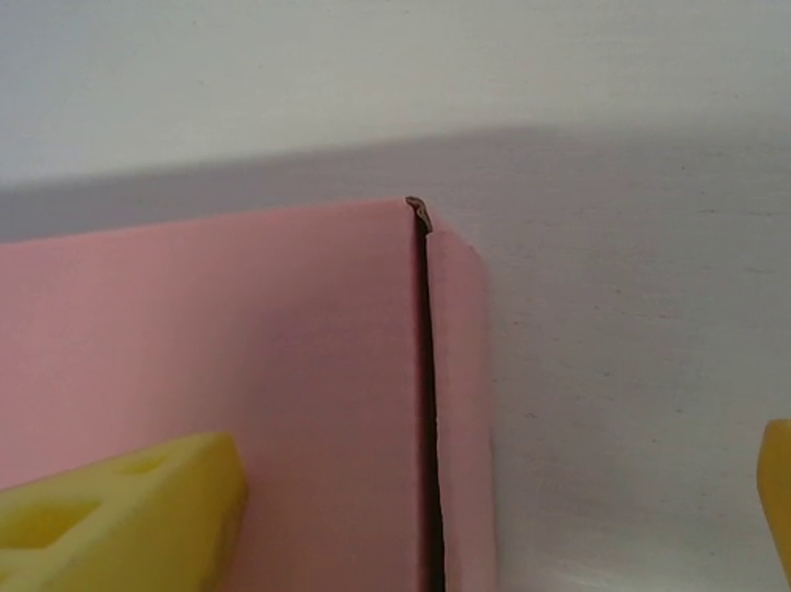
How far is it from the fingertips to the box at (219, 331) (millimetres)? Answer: 52 millimeters
